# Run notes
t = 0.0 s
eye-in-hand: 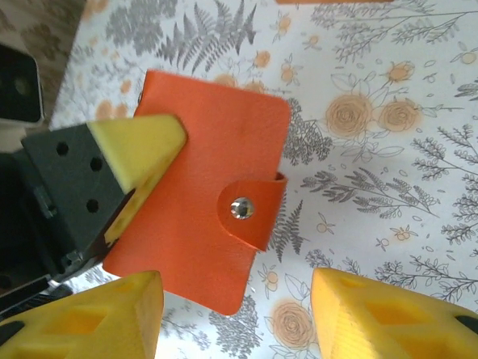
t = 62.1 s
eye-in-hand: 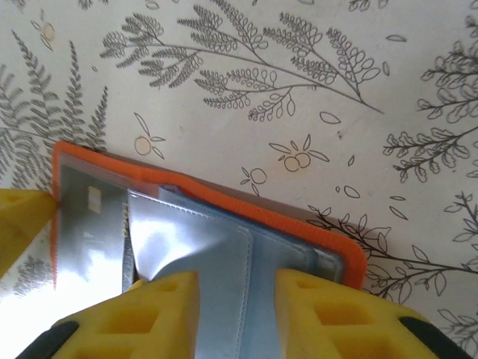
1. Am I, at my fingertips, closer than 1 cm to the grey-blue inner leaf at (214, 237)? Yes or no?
no
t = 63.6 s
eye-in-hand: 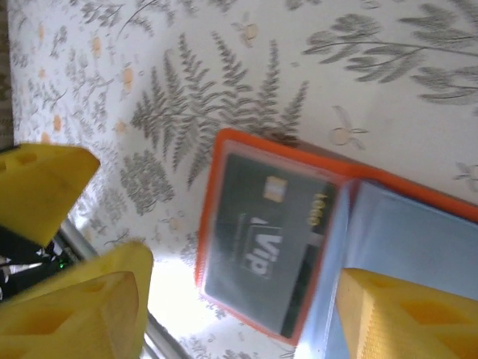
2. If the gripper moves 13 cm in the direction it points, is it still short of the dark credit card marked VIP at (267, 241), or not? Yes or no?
no
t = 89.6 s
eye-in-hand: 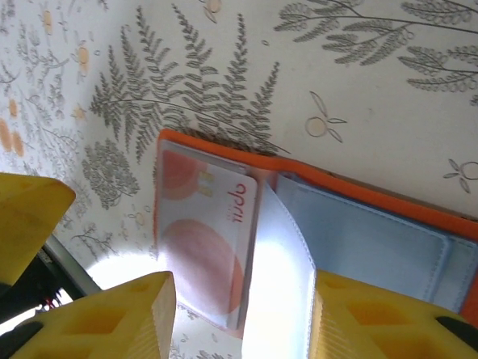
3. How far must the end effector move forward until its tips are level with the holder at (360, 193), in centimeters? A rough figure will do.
3
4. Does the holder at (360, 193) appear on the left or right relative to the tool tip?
right
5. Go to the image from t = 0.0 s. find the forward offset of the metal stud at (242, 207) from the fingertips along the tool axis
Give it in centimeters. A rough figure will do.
5
